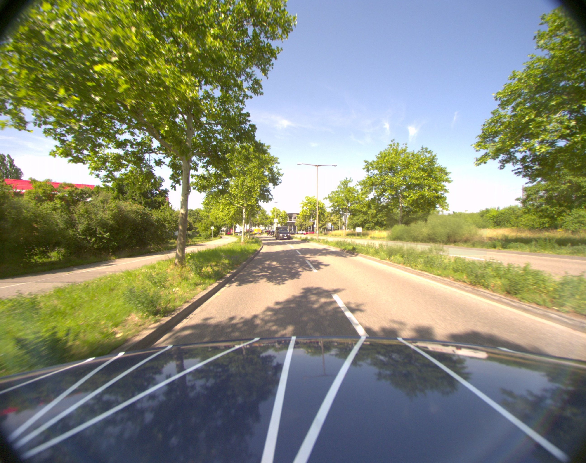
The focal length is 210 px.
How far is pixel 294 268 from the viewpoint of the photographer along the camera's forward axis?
9.40 metres

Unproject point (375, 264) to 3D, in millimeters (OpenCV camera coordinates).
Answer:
(3716, 1419, 9437)

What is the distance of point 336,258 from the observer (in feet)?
39.5

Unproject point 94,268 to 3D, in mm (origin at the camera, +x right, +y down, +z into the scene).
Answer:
(-9570, 1636, 9860)

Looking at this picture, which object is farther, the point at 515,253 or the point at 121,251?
the point at 121,251

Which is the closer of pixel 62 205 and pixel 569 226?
pixel 62 205

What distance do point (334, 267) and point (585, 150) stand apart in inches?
524

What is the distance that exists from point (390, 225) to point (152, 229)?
48752mm

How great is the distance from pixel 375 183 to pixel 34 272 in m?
26.6

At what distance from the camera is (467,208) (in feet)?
214

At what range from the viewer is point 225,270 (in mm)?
8528

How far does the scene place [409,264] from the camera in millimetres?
7585

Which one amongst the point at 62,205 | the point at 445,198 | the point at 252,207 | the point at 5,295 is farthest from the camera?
the point at 252,207

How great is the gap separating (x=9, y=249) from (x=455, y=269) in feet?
49.4

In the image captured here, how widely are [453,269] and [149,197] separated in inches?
1267

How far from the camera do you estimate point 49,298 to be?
5.25 metres

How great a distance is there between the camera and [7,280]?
7.37 metres

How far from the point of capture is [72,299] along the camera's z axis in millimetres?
4857

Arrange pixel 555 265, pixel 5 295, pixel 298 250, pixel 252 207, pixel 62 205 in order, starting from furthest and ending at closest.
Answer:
pixel 252 207 > pixel 298 250 > pixel 62 205 > pixel 555 265 > pixel 5 295

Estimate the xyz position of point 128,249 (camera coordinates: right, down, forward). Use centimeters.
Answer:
(-1144, 106, 1426)

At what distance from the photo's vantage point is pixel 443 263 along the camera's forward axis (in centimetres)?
693

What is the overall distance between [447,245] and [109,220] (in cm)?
1947

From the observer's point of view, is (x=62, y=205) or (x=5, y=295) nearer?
(x=5, y=295)
